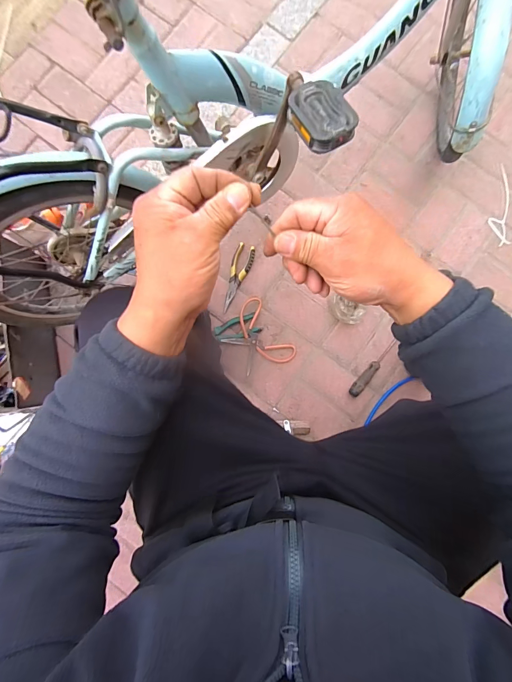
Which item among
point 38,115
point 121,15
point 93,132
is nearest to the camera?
point 121,15

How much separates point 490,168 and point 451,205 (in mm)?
152

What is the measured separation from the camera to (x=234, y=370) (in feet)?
2.881

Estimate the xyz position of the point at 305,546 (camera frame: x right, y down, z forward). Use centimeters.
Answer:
(4.1, 16.9, 27.1)

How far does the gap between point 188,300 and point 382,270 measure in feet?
0.502

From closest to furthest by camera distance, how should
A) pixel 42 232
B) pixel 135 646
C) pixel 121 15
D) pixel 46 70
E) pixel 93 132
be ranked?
pixel 135 646 → pixel 121 15 → pixel 93 132 → pixel 42 232 → pixel 46 70

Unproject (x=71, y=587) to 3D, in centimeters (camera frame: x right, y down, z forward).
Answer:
(-13.1, 17.5, 23.3)

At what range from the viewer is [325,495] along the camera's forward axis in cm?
39.4

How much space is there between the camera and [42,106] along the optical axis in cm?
90.4

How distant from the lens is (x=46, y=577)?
0.751ft

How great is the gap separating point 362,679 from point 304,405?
692 mm

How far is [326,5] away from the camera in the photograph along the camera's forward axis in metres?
0.953

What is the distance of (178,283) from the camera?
0.246 m

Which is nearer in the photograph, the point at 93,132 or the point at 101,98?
the point at 93,132

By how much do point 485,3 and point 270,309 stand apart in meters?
0.686

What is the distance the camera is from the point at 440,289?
26.2cm

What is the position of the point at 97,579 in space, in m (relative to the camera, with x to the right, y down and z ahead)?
(-0.132, 0.199, 0.274)

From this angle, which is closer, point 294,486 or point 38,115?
point 294,486

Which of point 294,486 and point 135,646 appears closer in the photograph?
point 135,646

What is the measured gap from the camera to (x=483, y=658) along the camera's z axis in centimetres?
19.3

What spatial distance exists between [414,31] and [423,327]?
3.711 feet

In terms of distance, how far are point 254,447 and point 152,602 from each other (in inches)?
7.95

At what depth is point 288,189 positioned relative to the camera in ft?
2.990
